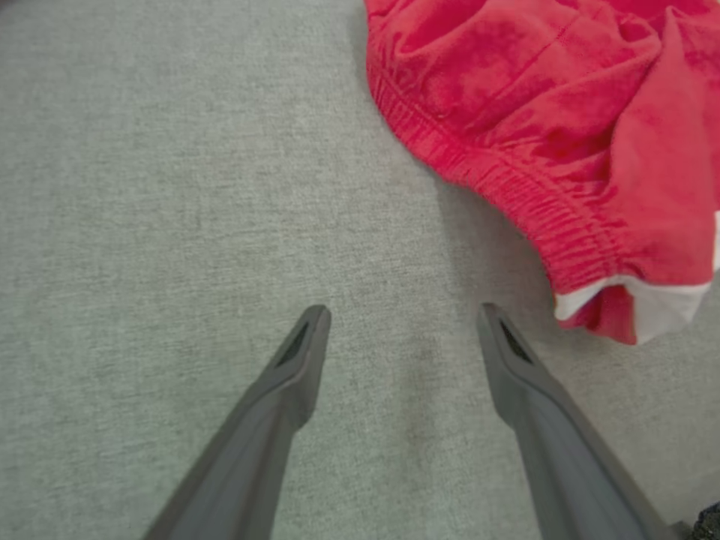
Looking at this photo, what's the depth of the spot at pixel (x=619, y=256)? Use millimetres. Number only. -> 101
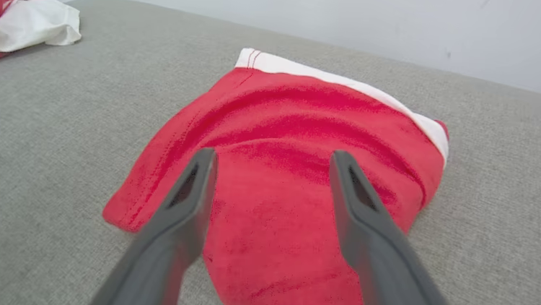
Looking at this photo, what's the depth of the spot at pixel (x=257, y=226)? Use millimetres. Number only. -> 159
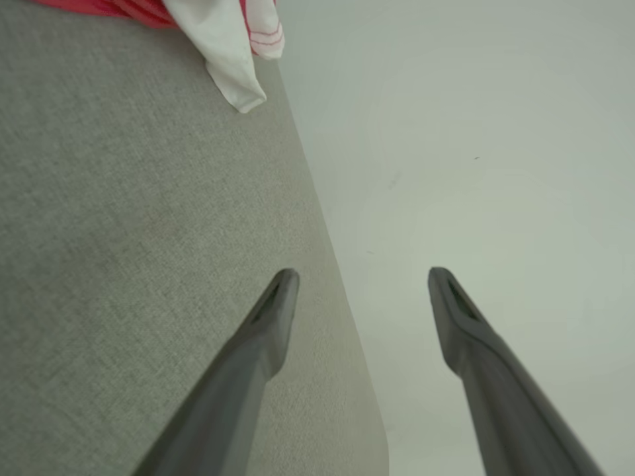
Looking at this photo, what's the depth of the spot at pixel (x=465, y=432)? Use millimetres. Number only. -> 988
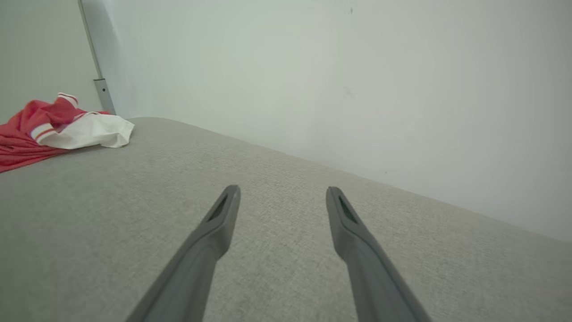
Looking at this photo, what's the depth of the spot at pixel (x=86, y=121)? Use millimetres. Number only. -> 332
